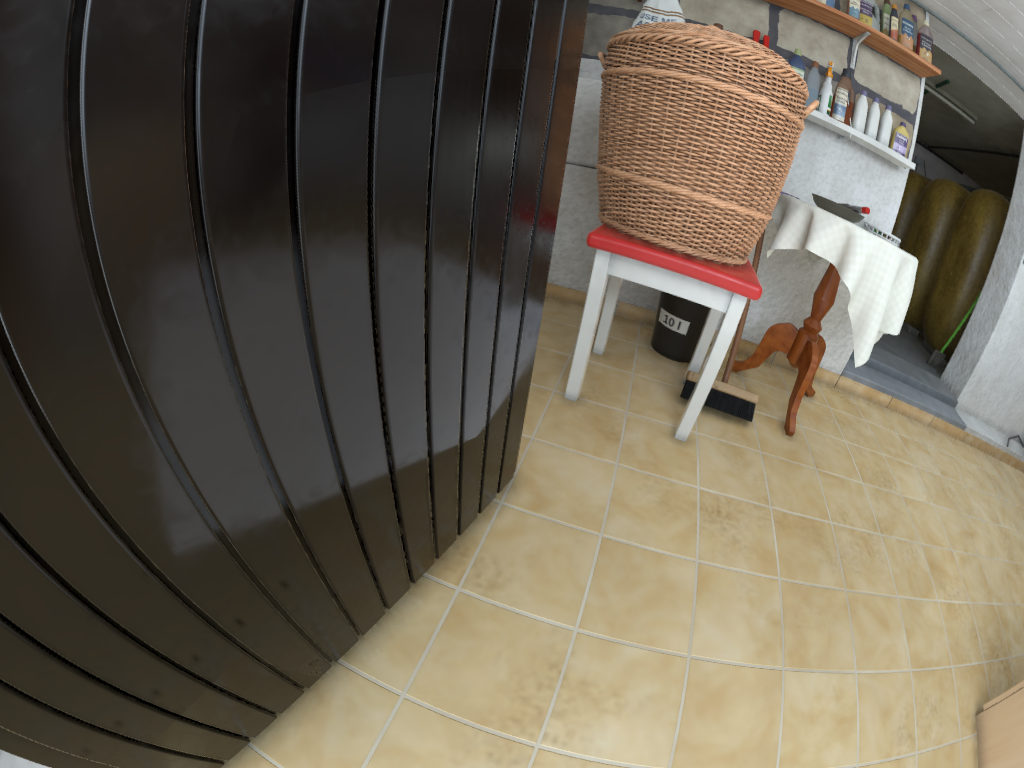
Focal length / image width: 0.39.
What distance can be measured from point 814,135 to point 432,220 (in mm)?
1810

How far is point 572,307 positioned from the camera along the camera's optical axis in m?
1.709

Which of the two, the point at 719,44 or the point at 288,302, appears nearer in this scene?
the point at 288,302

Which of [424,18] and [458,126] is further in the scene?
[458,126]

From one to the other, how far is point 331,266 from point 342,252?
14 millimetres

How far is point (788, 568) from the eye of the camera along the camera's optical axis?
720 millimetres

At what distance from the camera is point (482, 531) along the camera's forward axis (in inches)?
30.50

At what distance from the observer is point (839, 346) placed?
4.500 feet

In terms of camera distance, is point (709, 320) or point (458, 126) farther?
point (709, 320)

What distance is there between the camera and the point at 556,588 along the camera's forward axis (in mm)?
684

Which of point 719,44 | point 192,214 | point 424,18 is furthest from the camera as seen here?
point 719,44

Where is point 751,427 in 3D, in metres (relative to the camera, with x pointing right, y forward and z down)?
(0.786, 1.150, 0.143)

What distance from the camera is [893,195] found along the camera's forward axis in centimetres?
107.6

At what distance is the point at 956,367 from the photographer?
1.356m

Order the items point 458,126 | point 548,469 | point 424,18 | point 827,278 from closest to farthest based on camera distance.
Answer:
point 424,18 < point 458,126 < point 548,469 < point 827,278

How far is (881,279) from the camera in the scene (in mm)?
752

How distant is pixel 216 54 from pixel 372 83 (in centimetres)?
12.6

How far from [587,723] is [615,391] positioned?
3.083 ft

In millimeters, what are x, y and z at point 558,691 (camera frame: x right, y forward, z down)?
(76, 519, 503)

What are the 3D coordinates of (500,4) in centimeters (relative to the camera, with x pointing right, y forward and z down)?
(-1.1, 26.4, -36.6)

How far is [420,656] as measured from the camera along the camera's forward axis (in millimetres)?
547

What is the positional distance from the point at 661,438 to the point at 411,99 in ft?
3.364

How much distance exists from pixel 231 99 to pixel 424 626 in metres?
0.731
